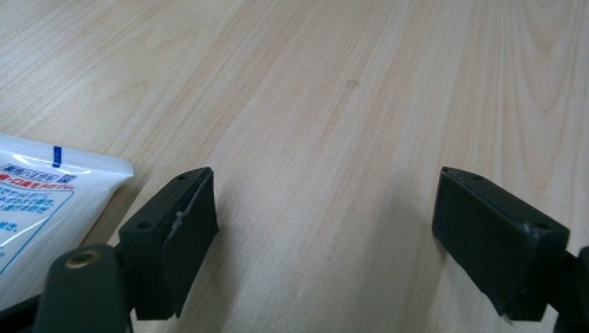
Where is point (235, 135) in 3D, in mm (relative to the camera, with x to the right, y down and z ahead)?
(-24, -13, 125)

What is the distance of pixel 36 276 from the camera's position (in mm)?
81

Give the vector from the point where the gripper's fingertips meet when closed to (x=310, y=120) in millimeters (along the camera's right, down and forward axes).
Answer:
(-3, -27, 15)

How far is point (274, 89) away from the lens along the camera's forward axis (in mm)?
137

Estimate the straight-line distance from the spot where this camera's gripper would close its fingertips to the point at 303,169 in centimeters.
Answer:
0.9

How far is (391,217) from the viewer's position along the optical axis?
107 mm

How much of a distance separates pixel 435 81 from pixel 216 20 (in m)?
0.117

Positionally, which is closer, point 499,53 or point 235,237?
point 235,237

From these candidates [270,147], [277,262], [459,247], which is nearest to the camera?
[459,247]

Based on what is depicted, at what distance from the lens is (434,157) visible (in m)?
0.119

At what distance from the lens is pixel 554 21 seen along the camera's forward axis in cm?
16.0

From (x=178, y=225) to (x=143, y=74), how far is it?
0.339ft

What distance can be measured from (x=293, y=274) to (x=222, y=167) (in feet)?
0.159

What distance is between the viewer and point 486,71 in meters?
0.142

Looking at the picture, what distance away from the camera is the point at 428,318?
0.092m

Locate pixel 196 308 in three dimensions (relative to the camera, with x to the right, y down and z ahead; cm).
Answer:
(-3.0, 4.4, 9.3)

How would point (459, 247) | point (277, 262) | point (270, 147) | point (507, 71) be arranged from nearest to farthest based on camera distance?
point (459, 247) < point (277, 262) < point (270, 147) < point (507, 71)

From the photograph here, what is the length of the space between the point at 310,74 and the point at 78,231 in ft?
0.358

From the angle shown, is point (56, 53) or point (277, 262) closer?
point (277, 262)

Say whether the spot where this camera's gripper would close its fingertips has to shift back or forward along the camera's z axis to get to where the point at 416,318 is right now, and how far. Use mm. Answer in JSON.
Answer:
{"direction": "back", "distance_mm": 22}

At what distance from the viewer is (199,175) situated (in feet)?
0.275

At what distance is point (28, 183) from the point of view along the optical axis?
94 millimetres

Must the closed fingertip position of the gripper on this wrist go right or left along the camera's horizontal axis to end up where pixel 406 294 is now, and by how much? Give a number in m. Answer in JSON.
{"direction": "right", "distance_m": 0.026}

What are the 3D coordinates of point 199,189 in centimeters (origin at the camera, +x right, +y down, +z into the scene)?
(-2.5, 0.6, 7.9)

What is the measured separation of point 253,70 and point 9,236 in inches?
4.20

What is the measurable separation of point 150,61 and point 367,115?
0.350ft
